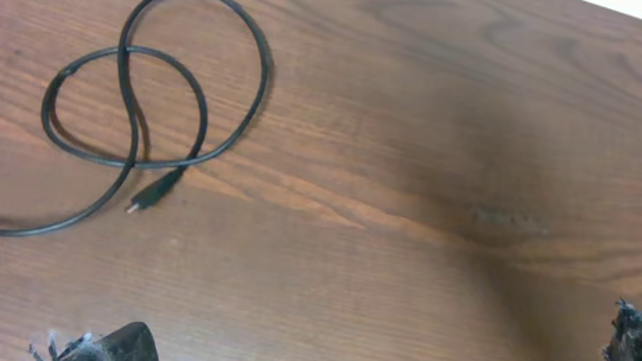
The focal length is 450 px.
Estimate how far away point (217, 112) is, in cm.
43.6
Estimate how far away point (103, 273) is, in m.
0.378
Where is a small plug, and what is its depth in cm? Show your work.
Location: (159, 188)
Endpoints: (126, 211), (181, 174)
Span in pixels = sqrt((181 - 126)^2 + (211 - 174)^2) = 66 px
True span: about 5.7 cm
Depth = focal length * true span / span in pixels = 450 * 5.7 / 66 = 38.9 cm
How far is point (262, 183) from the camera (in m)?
0.423
